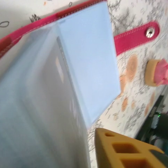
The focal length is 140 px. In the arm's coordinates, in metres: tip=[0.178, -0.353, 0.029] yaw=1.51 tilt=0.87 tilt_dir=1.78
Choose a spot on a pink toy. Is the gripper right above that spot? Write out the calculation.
Pink toy: at (161, 71)
Going straight down, the gripper lands at: (57, 125)
Error right in the picture ~ 0.219 m
Error up in the picture ~ 0.016 m
Picture right, in the arm's axes = (cos(yaw), sin(yaw)) = (cos(1.51), sin(1.51)) = (0.061, 0.998)
Picture up, in the arm's axes = (-sin(yaw), cos(yaw)) = (-0.998, 0.061)
Move = error right * picture right + error up * picture up = 0.219 * (0.061, 0.998) + 0.016 * (-0.998, 0.061) = (-0.003, 0.220) m
New position = tip + move = (0.178, -0.353) + (-0.003, 0.220) = (0.175, -0.133) m
Length of the move = sqrt((-0.003)**2 + 0.220**2) = 0.220 m
Lined up (within 0.02 m)? 0.220 >= 0.02, so no
